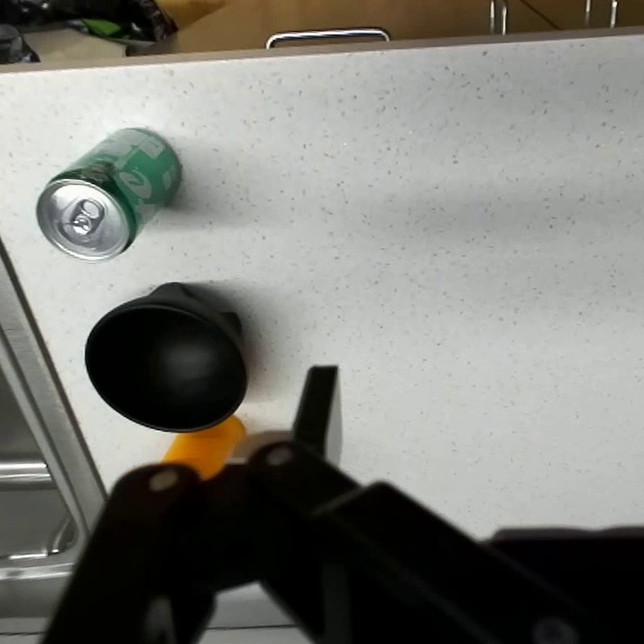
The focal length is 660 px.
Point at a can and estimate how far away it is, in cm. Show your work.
Location: (98, 202)
Edge pixels: (77, 160), (142, 226)
Apparent size = √((142 - 77)² + (226 - 160)²) = 93 px
True size ≈ 5.5 cm
Depth = focal length · true size / apparent size = 660 · 5.5 / 93 = 39.0 cm
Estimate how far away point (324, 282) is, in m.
0.529
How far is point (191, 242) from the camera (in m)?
0.513
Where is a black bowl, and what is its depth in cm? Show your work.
Location: (166, 369)
Edge pixels: (87, 372), (240, 348)
Apparent size = √((240 - 87)² + (372 - 348)²) = 155 px
True size ≈ 12.8 cm
Depth = focal length · true size / apparent size = 660 · 12.8 / 155 = 54.5 cm
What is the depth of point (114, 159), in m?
0.416
